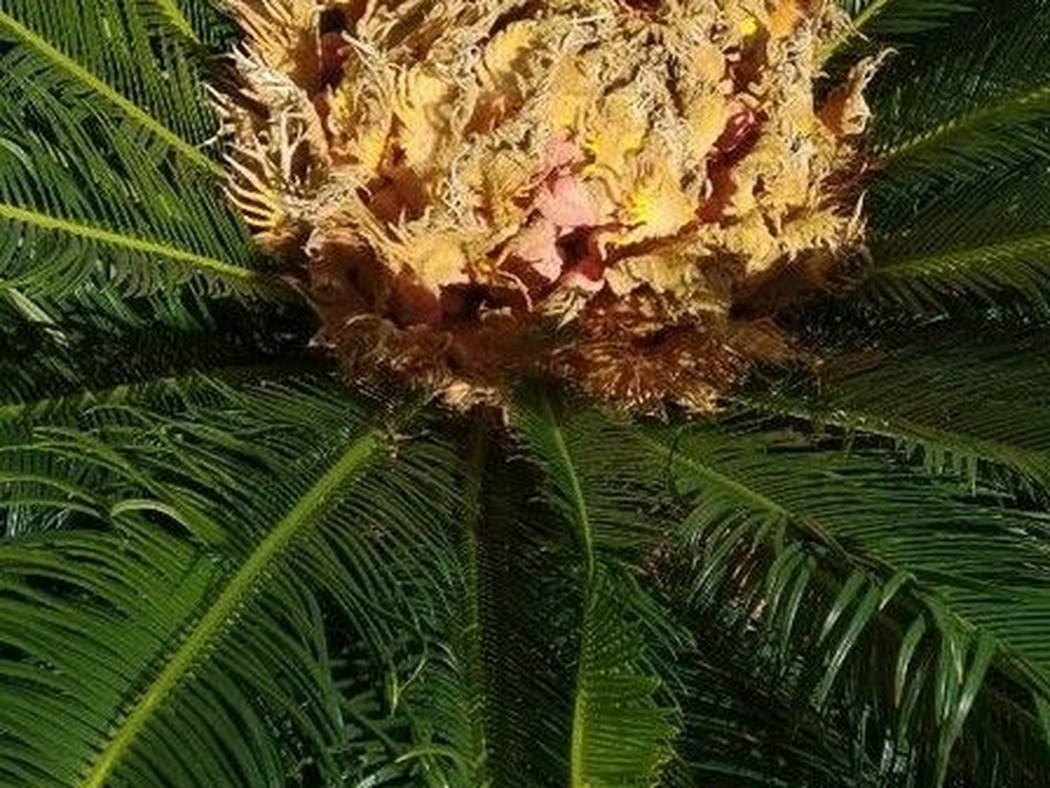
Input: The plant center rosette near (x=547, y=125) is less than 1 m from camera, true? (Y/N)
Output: N
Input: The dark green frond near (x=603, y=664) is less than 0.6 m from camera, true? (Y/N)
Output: N
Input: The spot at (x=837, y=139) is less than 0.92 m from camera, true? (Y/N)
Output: N
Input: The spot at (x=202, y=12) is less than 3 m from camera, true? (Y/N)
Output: Y
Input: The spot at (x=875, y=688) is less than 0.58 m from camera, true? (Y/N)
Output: N
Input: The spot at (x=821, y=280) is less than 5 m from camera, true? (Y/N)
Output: Y
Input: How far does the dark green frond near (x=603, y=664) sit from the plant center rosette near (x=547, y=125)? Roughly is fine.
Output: approximately 0.5 m
